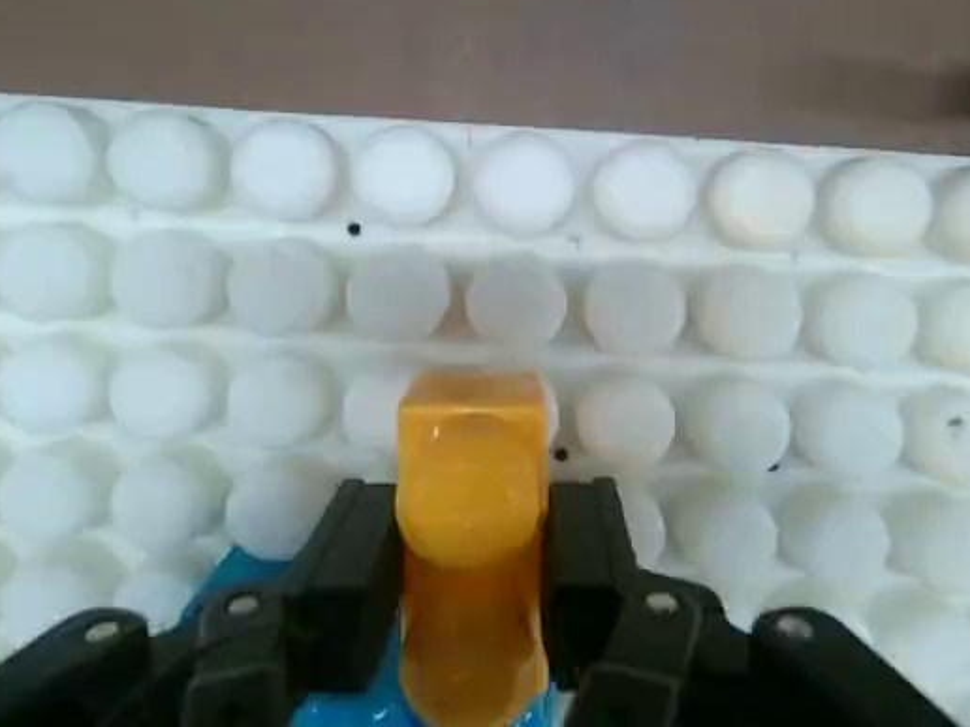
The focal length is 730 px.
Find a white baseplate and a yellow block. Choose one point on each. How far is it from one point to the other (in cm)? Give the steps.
White baseplate: pixel (833, 361), depth ≈ 19.9 cm
Yellow block: pixel (470, 624), depth ≈ 12.5 cm
Offset in the image plane ≈ 10.1 cm
Depth offset = 19.9 - 12.5 = 7.4 cm
Straight-line distance = √(offset in the image plane² + depth offset²) = √(10.1² + 7.4²) = 12.5 cm
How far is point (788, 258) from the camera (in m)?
0.200
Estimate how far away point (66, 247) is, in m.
0.191
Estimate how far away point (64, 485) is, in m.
0.199
